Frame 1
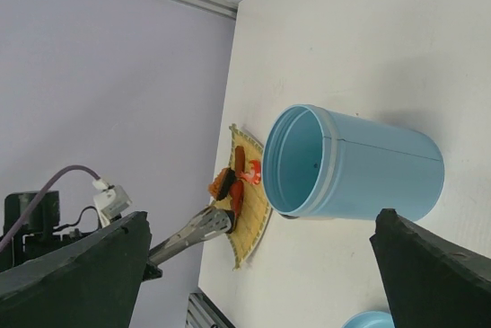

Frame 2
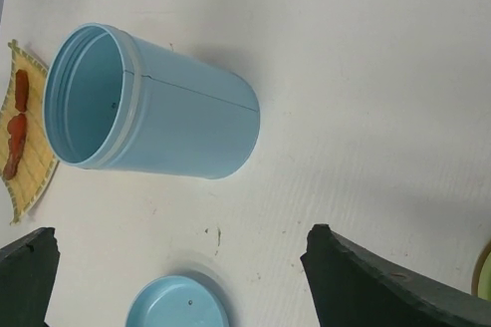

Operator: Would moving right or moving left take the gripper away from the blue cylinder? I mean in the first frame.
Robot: Left
